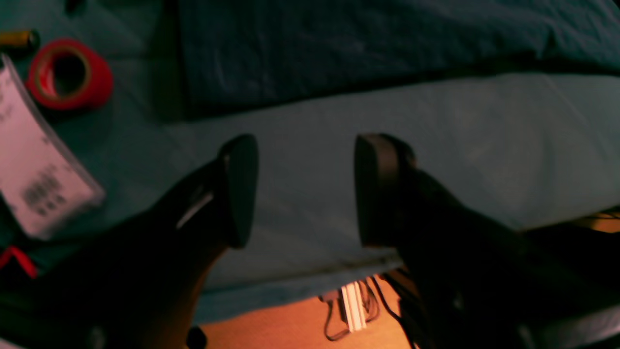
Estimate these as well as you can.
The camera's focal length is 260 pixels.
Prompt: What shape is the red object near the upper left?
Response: It is a round ring with a hole in the middle.

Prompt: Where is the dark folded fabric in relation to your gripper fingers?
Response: The dark fabric lies beyond your gripper fingers, toward the top of the view.

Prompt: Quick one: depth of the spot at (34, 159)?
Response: About 16.1 centimeters

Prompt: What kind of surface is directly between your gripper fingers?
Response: It is a flat, dull blue-grey surface that looks like a covered tabletop.

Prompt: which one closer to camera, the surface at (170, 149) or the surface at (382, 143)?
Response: The surface at (382, 143)

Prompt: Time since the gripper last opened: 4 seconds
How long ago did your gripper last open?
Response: Your gripper last opened 4 seconds ago.

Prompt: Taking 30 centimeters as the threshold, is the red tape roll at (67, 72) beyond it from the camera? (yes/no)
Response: No

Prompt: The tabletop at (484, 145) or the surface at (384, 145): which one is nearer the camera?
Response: The surface at (384, 145)

